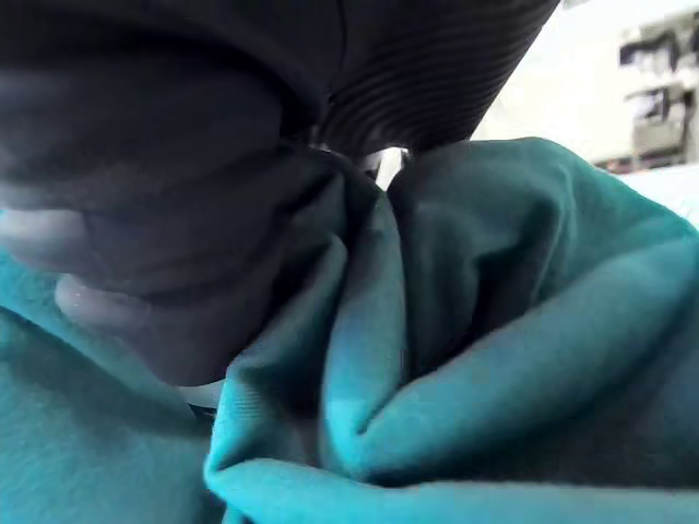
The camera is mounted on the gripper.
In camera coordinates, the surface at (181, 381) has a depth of 0.066 m.
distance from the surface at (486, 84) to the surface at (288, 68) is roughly 0.045 m
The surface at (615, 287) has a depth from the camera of 0.057 m.
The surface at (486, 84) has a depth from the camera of 0.068 m.
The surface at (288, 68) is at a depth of 0.045 m.
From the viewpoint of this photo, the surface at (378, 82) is 0.063 m away.
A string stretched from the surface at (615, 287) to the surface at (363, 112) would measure 0.058 m.
